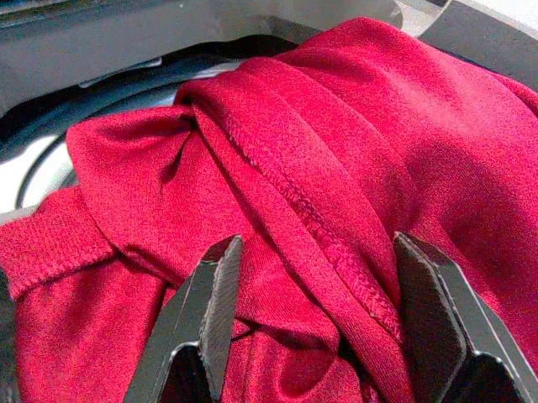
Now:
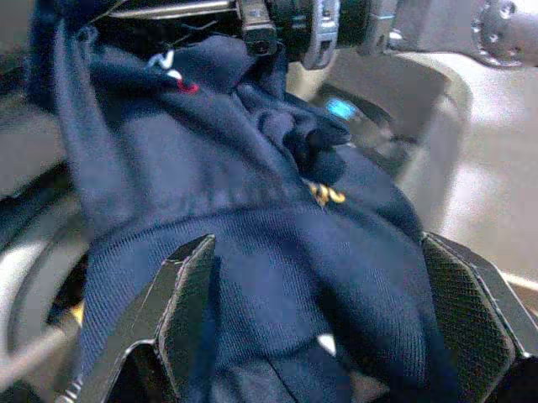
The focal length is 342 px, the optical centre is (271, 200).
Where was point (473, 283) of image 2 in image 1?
on the gripper
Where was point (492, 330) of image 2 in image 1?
on the gripper
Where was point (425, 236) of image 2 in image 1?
on the gripper
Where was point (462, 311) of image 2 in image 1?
on the gripper
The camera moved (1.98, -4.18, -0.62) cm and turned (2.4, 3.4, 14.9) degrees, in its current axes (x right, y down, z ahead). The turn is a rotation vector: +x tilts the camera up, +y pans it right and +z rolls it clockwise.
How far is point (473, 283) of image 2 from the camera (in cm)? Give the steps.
Same point in image 1: it moves with the camera, so can't triangulate
Depth by eye: about 7.9 cm
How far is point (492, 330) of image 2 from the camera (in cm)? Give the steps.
Same point in image 1: it moves with the camera, so can't triangulate
Depth by eye: about 7.1 cm
